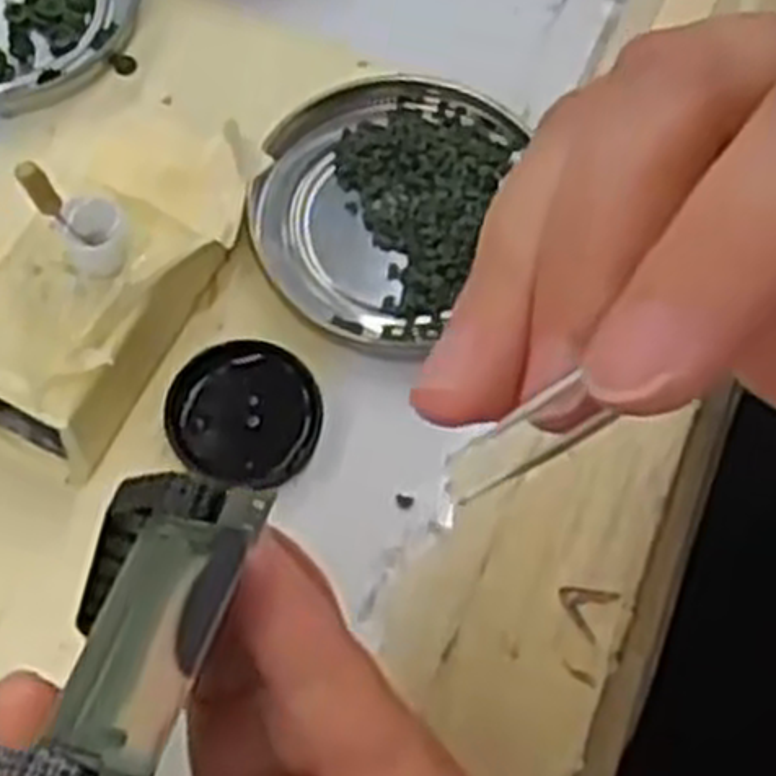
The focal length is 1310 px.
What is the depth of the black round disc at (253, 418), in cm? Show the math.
Edges: (162, 417), (324, 417)
Real size ≈ 3.8 cm
Size in pixels = 324 - 162 = 162 px
Distance from the camera = focal length × real size / size in pixels = 1310 × 3.8 / 162 = 30.7 cm
